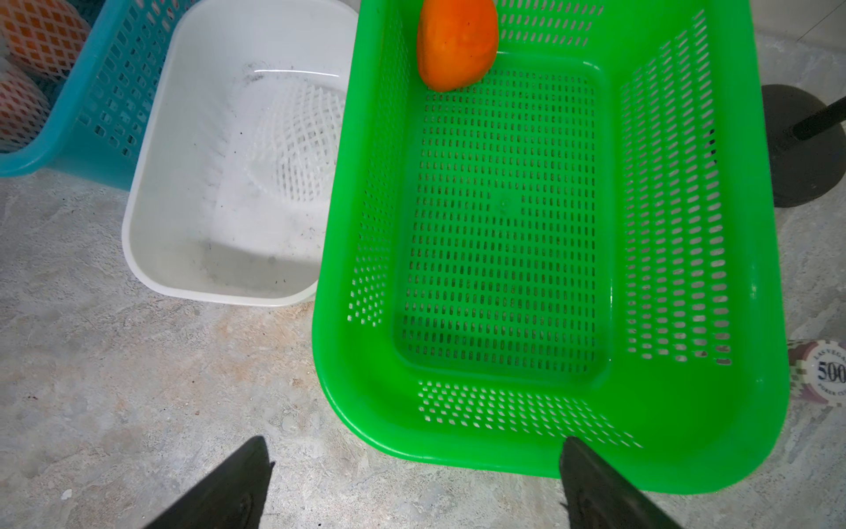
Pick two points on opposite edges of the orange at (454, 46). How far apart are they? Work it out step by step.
Physical size ≈ 6.9 cm
Opposite edges: (417, 46), (497, 46)
Size in pixels = 497 − 417 = 80 px
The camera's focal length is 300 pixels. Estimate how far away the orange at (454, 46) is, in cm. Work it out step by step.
Depth = focal length × physical size / size in pixels = 300 × 6.9 / 80 = 25.9 cm
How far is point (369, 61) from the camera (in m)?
0.20
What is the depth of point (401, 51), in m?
0.26
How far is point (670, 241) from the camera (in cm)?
22.2
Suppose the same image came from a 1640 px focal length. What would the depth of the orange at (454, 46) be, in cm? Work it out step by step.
Depth = focal length × physical size / size in pixels = 1640 × 6.9 / 80 = 141.4 cm
